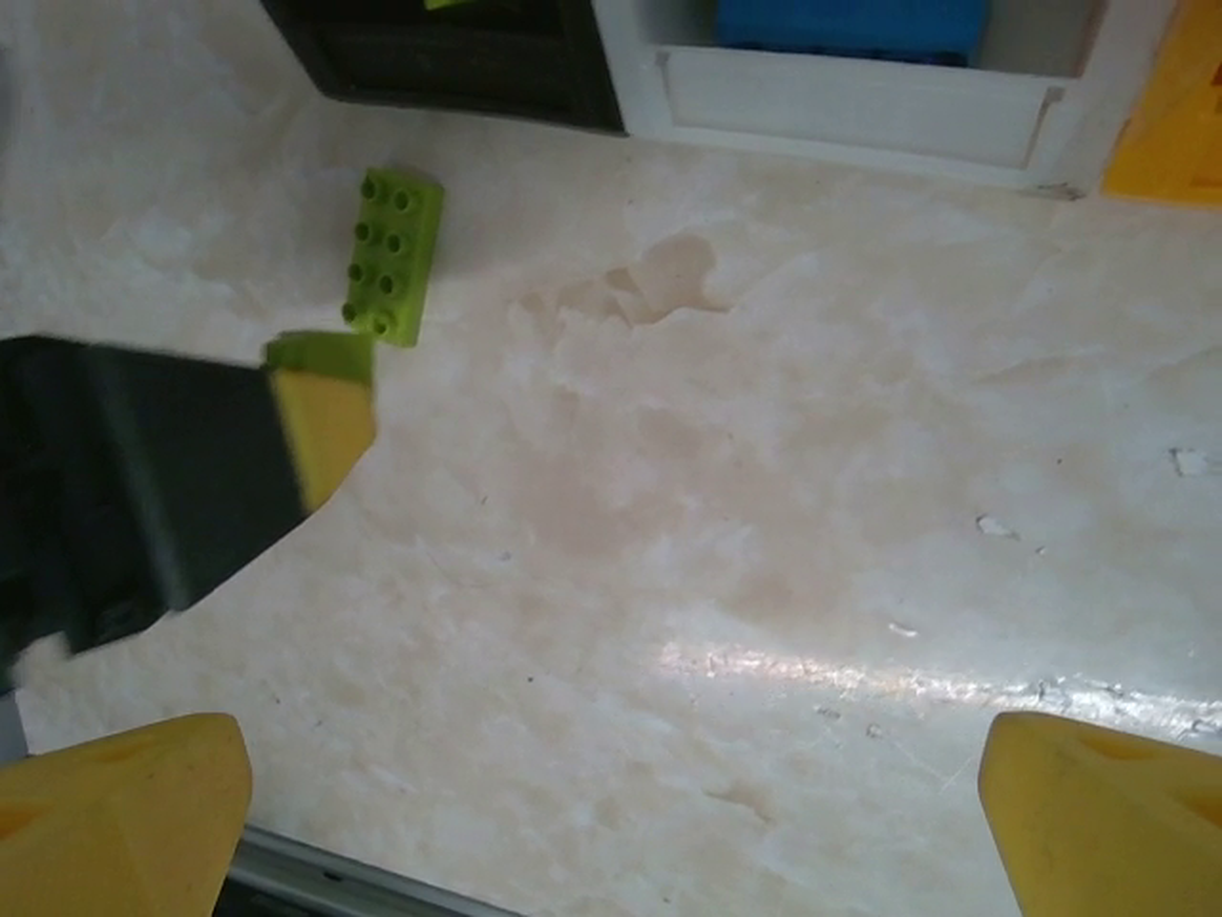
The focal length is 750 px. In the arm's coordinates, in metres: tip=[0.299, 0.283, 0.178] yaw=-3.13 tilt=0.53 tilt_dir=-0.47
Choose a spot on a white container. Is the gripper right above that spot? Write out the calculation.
White container: pixel (860, 106)
Going straight down, the gripper lands at: (857, 477)
Offset right in the image ~ 0.002 m
Offset up in the image ~ 0.101 m
Image right, in the arm's axes = (cos(yaw), sin(yaw)) = (cos(-3.13), sin(-3.13)) = (-1.000, -0.012)
Image up, in the arm's axes = (-sin(yaw), cos(yaw)) = (0.012, -1.000)
Move = offset right * image right + offset up * image up = 0.002 * (-1.000, -0.012) + 0.101 * (0.012, -1.000) = (-0.001, -0.101) m
Target = tip + move = (0.299, 0.283) + (-0.001, -0.101) = (0.298, 0.182) m
Distance to move = sqrt((-0.001)**2 + (-0.101)**2) = 0.101 m
Lined up (within 0.02 m)? 0.101 >= 0.02, so no
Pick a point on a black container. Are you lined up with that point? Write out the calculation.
Black container: pixel (459, 56)
Going straight down, the gripper lands at: (857, 477)
Offset right in the image ~ -0.115 m
Offset up in the image ~ 0.127 m
Image right, in the arm's axes = (cos(yaw), sin(yaw)) = (cos(-3.13), sin(-3.13)) = (-1.000, -0.012)
Image up, in the arm's axes = (-sin(yaw), cos(yaw)) = (0.012, -1.000)
Move = offset right * image right + offset up * image up = -0.115 * (-1.000, -0.012) + 0.127 * (0.012, -1.000) = (0.117, -0.126) m
Target = tip + move = (0.299, 0.283) + (0.117, -0.126) = (0.416, 0.157) m
Distance to move = sqrt(0.117**2 + (-0.126)**2) = 0.172 m
Lined up (within 0.02 m)? 0.172 >= 0.02, so no
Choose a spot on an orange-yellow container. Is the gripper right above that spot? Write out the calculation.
Orange-yellow container: pixel (1175, 115)
Going straight down, the gripper lands at: (857, 477)
Offset right in the image ~ 0.064 m
Offset up in the image ~ 0.091 m
Image right, in the arm's axes = (cos(yaw), sin(yaw)) = (cos(-3.13), sin(-3.13)) = (-1.000, -0.012)
Image up, in the arm's axes = (-sin(yaw), cos(yaw)) = (0.012, -1.000)
Move = offset right * image right + offset up * image up = 0.064 * (-1.000, -0.012) + 0.091 * (0.012, -1.000) = (-0.063, -0.092) m
Target = tip + move = (0.299, 0.283) + (-0.063, -0.092) = (0.236, 0.191) m
Distance to move = sqrt((-0.063)**2 + (-0.092)**2) = 0.112 m
Lined up (within 0.02 m)? 0.112 >= 0.02, so no
